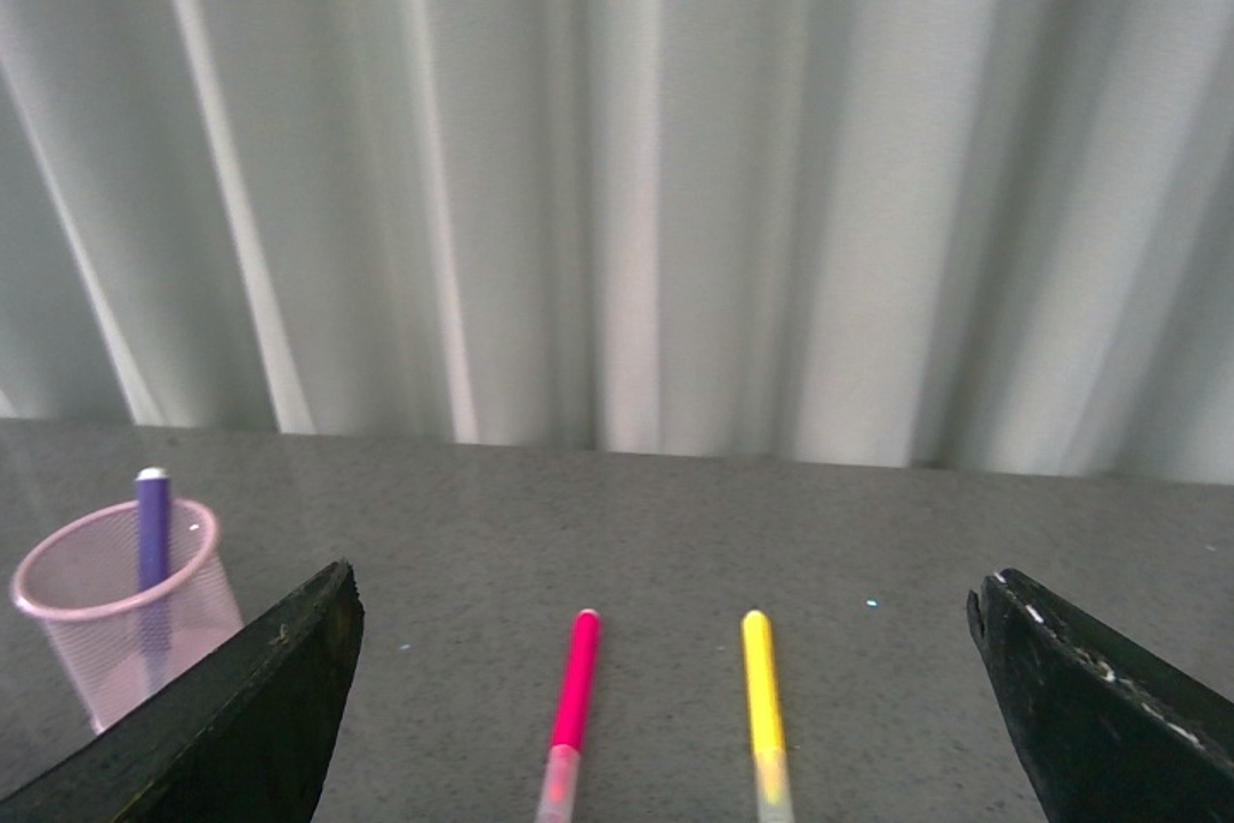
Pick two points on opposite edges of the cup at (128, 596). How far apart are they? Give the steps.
True size ≈ 8.5 cm
Edge pixels: (54, 649), (220, 532)
Size in the image = √((220 − 54)² + (649 − 532)²) = 203 px
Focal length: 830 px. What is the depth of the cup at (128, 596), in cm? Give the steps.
Distance from the camera = focal length × true size / size in the image = 830 × 8.5 / 203 = 34.8 cm
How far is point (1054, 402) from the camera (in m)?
0.581
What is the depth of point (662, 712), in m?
0.412
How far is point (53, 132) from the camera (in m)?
0.546
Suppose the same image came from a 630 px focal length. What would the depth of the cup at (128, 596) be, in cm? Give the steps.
Distance from the camera = focal length × true size / size in the image = 630 × 8.5 / 203 = 26.4 cm
